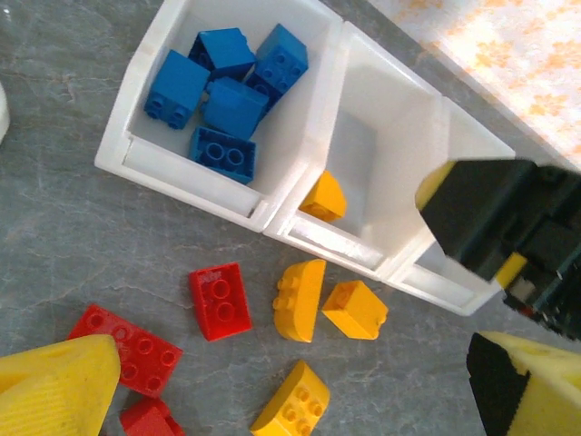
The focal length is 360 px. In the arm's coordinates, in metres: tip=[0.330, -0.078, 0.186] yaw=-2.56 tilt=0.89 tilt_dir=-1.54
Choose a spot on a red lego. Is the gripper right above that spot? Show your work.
Red lego: at (221, 308)
Where the gripper would land: (157, 333)
Error right in the picture ≈ 0.040 m
Error up in the picture ≈ 0.016 m
Picture right, in the arm's axes = (cos(yaw), sin(yaw)) = (cos(-2.56), sin(-2.56)) = (-0.836, -0.549)
Picture up, in the arm's axes = (-sin(yaw), cos(yaw)) = (0.549, -0.836)
Move = error right · picture right + error up · picture up = 0.040 · (-0.836, -0.549) + 0.016 · (0.549, -0.836) = (-0.025, -0.035) m
Target = tip + move = (0.330, -0.078) + (-0.025, -0.035) = (0.305, -0.113) m
Length of the move = √((-0.025)² + (-0.035)²) = 0.043 m
Lined up (within 0.02 m)? 0.043 ≥ 0.02, so no
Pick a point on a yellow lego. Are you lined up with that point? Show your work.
Yellow lego: at (351, 308)
Where the gripper would land: (157, 333)
Error right in the picture ≈ 0.146 m
Error up in the picture ≈ 0.016 m
Picture right, in the arm's axes = (cos(yaw), sin(yaw)) = (cos(-2.56), sin(-2.56)) = (-0.836, -0.549)
Picture up, in the arm's axes = (-sin(yaw), cos(yaw)) = (0.549, -0.836)
Move = error right · picture right + error up · picture up = 0.146 · (-0.836, -0.549) + 0.016 · (0.549, -0.836) = (-0.113, -0.094) m
Target = tip + move = (0.330, -0.078) + (-0.113, -0.094) = (0.217, -0.172) m
Length of the move = √((-0.113)² + (-0.094)²) = 0.147 m
Lined up (within 0.02 m)? 0.147 ≥ 0.02, so no
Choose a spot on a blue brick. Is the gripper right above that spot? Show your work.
Blue brick: at (176, 90)
Where the gripper would land: (157, 333)
Error right in the picture ≈ -0.005 m (as if seen from straight overhead; perspective puts the point's pixel right of the landing spot)
Error up in the picture ≈ 0.164 m
Picture right, in the arm's axes = (cos(yaw), sin(yaw)) = (cos(-2.56), sin(-2.56)) = (-0.836, -0.549)
Picture up, in the arm's axes = (-sin(yaw), cos(yaw)) = (0.549, -0.836)
Move = error right · picture right + error up · picture up = -0.005 · (-0.836, -0.549) + 0.164 · (0.549, -0.836) = (0.094, -0.134) m
Target = tip + move = (0.330, -0.078) + (0.094, -0.134) = (0.424, -0.212) m
Length of the move = √(0.094² + (-0.134)²) = 0.164 m
Lined up (within 0.02 m)? 0.164 ≥ 0.02, so no
